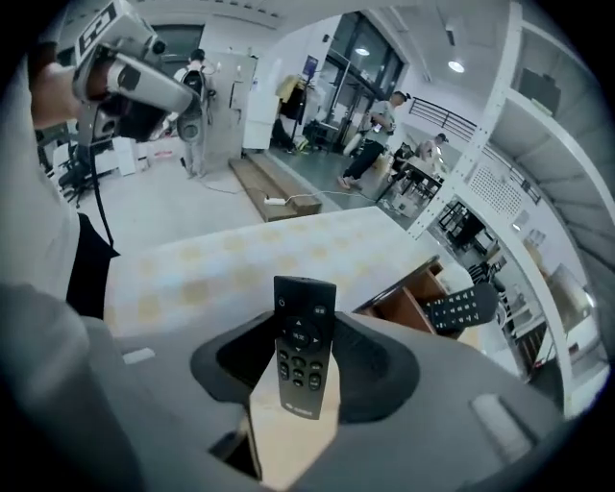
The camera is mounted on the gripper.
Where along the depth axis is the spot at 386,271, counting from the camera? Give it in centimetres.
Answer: 30.7 cm
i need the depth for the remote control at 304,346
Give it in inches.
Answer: 3.7 in
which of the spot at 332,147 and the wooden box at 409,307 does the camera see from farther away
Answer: The spot at 332,147
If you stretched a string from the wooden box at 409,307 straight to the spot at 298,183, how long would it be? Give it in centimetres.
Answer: 196.3 cm
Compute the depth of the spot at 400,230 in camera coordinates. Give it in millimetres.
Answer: 498 mm
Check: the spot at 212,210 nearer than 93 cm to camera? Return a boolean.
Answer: False
